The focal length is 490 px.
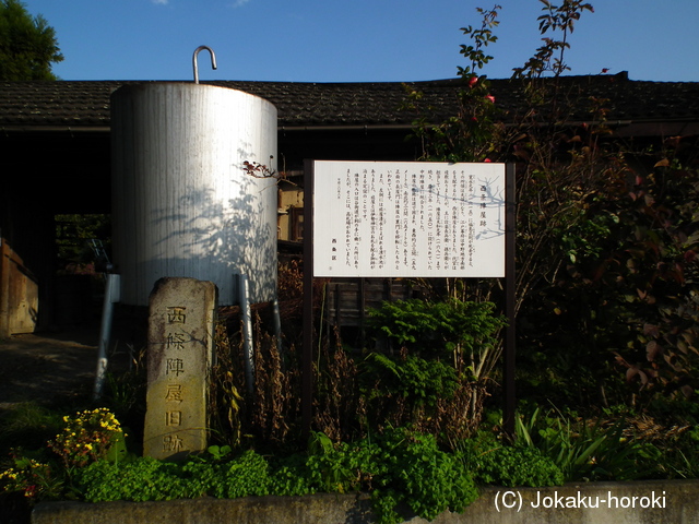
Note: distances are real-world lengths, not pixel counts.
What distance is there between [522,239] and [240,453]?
7.98ft

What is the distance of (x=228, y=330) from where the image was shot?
442 centimetres

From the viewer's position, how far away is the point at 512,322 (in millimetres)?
3145

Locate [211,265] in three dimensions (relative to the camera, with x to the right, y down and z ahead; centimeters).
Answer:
(-108, 3, 382)

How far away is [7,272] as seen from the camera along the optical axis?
7.03m

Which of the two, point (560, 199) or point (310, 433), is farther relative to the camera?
point (560, 199)

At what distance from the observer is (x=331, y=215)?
300cm

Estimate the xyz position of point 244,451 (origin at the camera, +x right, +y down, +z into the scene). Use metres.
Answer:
(-0.63, 1.13, 2.91)

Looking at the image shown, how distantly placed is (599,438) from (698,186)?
2643 millimetres

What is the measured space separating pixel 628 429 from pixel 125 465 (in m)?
3.23

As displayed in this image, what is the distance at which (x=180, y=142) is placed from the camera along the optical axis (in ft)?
12.3

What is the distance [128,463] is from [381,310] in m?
1.68

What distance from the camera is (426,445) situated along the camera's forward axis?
2639 mm

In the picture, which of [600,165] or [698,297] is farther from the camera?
[698,297]

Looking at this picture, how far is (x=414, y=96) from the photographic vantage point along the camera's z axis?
161 inches

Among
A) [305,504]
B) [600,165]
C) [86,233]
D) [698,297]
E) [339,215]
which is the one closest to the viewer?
[305,504]

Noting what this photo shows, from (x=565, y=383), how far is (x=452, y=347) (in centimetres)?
173

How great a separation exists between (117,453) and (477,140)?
3.04 meters

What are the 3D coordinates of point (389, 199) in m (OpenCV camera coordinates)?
(0.25, -0.39, 3.03)

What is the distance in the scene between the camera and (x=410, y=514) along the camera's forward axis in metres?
2.51

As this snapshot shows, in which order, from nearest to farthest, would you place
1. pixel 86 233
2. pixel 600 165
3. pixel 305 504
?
pixel 305 504 → pixel 600 165 → pixel 86 233

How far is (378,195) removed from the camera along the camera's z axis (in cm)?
303

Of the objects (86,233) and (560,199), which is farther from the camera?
(86,233)
